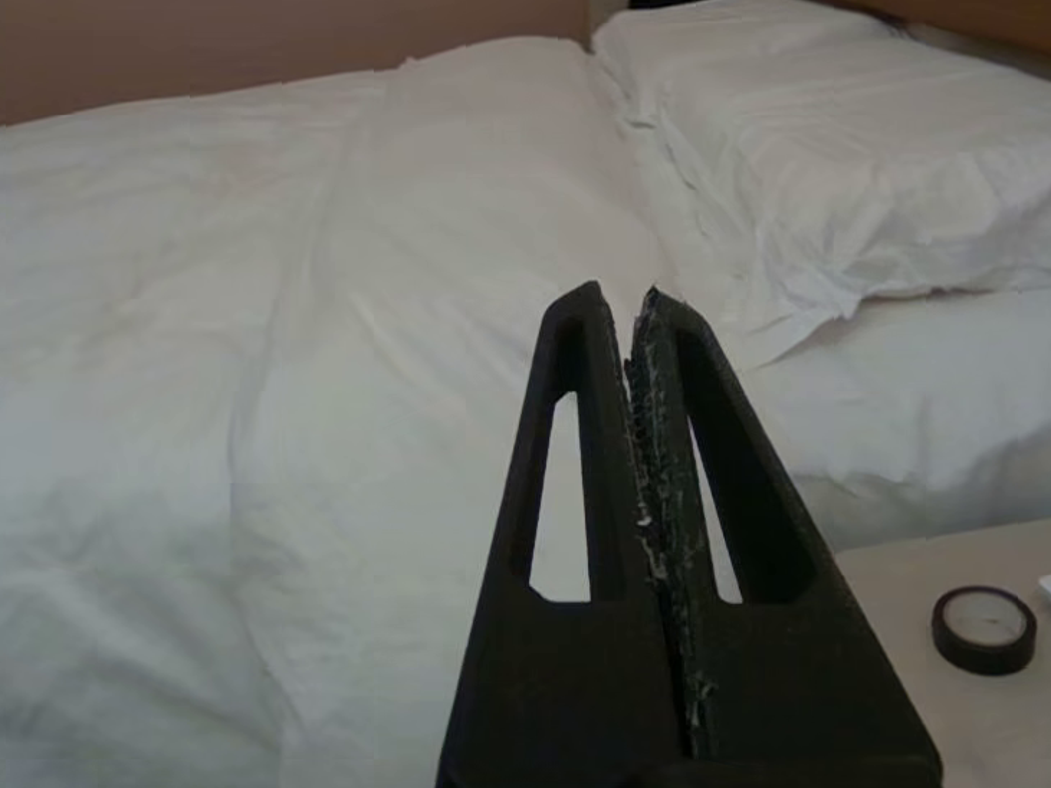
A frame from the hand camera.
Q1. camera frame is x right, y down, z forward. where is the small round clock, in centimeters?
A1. (24.3, 15.5, 53.3)

